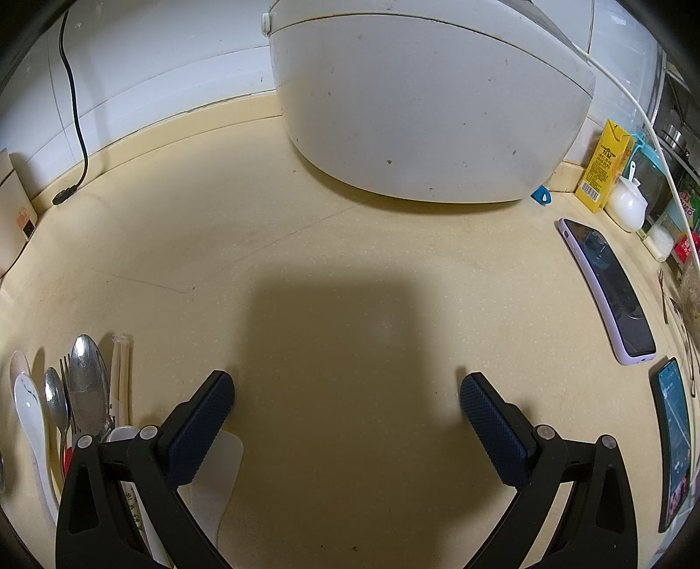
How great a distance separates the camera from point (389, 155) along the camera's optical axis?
0.129 metres

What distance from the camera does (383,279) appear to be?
0.148 m

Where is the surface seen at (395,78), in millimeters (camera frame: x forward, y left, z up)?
(88, -22, 97)

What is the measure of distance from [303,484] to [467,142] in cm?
17.6

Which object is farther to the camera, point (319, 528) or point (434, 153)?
point (434, 153)

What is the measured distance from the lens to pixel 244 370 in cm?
11.6

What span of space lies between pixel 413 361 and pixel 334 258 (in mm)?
74

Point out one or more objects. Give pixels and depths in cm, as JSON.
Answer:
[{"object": "beige counter", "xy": [350, 263], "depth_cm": 15.5}]

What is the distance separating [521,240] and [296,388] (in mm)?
192

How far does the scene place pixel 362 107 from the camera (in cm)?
10.9

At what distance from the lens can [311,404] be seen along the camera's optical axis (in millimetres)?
109

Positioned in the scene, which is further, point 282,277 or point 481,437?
point 282,277

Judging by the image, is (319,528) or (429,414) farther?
(429,414)

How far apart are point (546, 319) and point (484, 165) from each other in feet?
0.331

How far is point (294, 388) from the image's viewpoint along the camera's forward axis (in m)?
0.112

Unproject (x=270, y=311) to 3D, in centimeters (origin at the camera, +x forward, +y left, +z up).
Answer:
(13.5, 3.9, -0.7)

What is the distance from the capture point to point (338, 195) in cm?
19.5

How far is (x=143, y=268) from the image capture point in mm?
153
